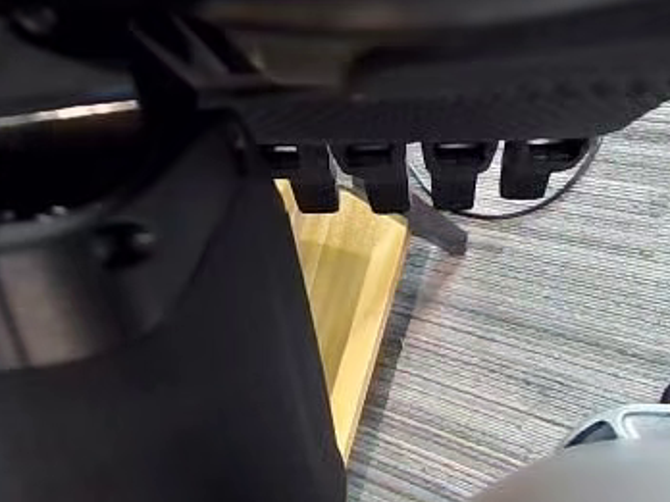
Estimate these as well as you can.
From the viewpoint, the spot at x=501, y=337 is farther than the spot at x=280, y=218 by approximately 20 inches.
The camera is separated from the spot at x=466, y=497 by 22 inches.
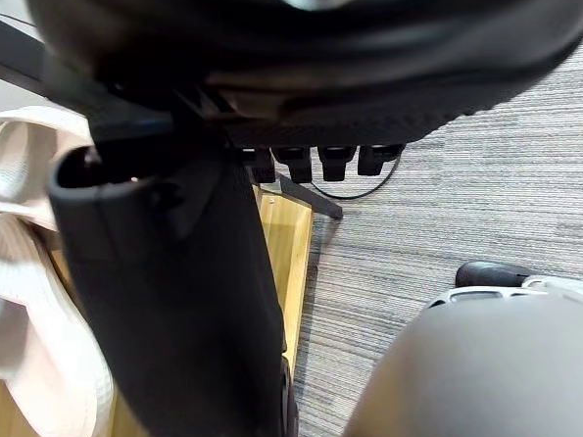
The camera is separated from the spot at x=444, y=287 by 20 inches.
